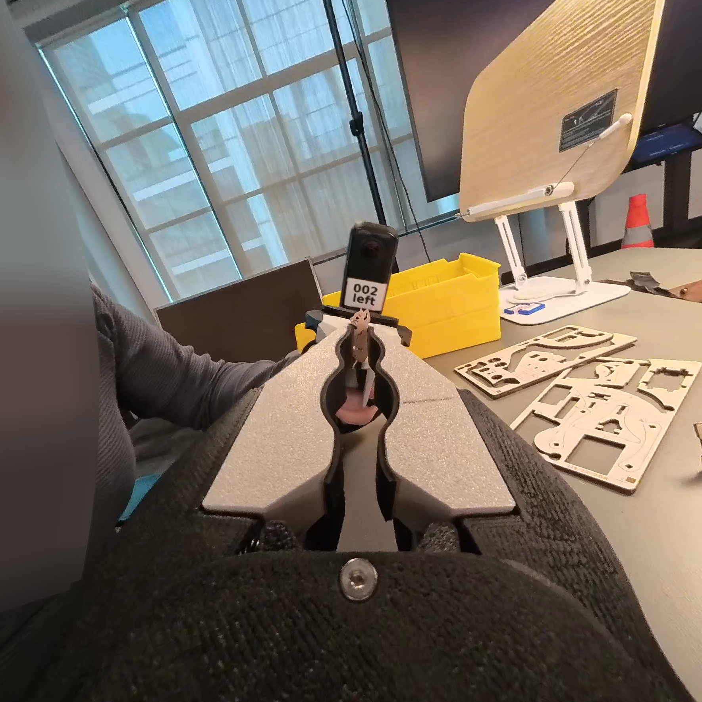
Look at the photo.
the book stand at (558, 121) compared to the spot at pixel (267, 398), nearer: the spot at pixel (267, 398)
lens-to-yellow bin at (434, 302) distance: 418 millimetres
the spot at pixel (413, 120) depth (from camera): 1264 millimetres
the spot at pixel (666, 208) farther than the spot at pixel (580, 24) by: 1001 millimetres
the spot at pixel (273, 1) or the spot at pixel (588, 409) farther away: the spot at pixel (273, 1)
the spot at pixel (630, 315) distance from viewpoint: 384 millimetres
straight-line distance the book stand at (558, 121) to the yellow bin at (434, 302): 277 millimetres
the spot at pixel (588, 409) → the spot at pixel (630, 315) length: 217 millimetres
